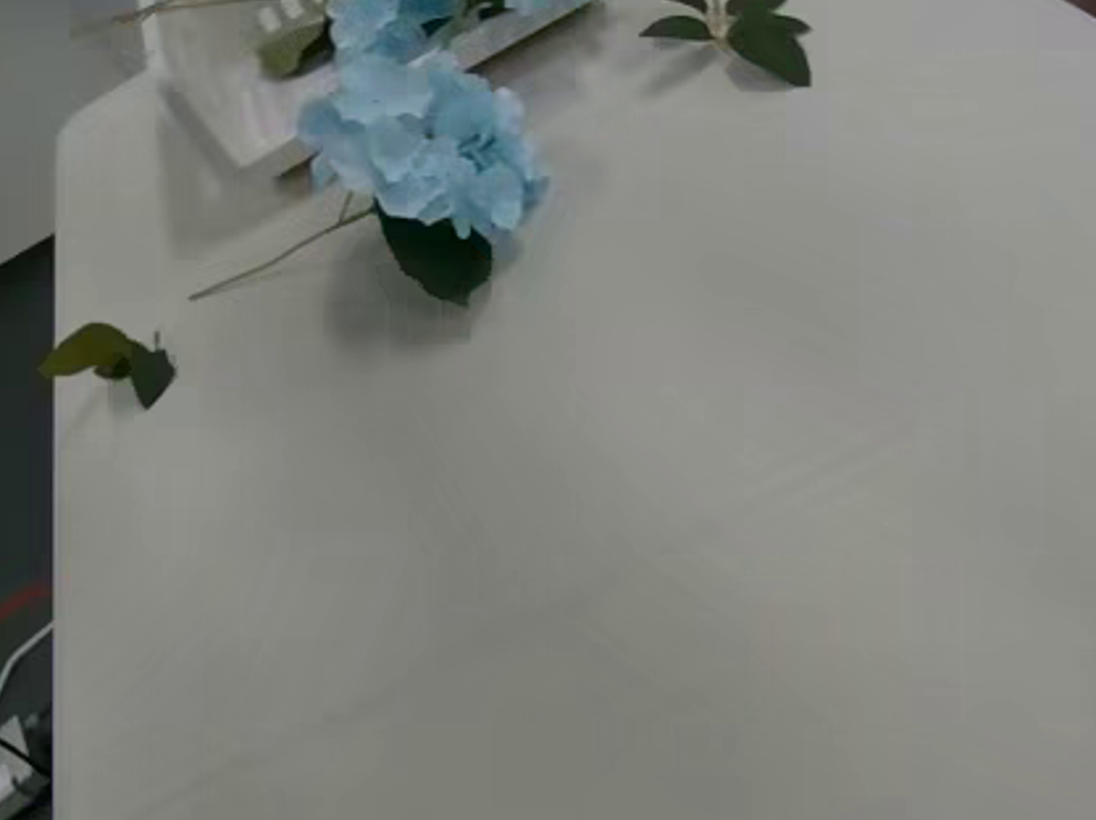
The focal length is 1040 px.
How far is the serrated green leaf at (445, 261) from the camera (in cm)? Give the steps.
True span ≈ 7.2 cm
Edges: (385, 236), (487, 279)
Span in pixels = √((487 - 385)² + (279 - 236)²) = 111 px
Distance = focal length · true span / span in pixels = 1040 · 7.2 / 111 = 67.5 cm
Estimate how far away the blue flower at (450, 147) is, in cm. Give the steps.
True span ≈ 14.7 cm
Edges: (330, 97), (546, 188)
Span in pixels = √((546 - 330)² + (188 - 97)²) = 234 px
Distance = focal length · true span / span in pixels = 1040 · 14.7 / 234 = 65.3 cm
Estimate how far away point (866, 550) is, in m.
0.465
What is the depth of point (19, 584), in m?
2.019
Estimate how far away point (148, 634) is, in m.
0.606
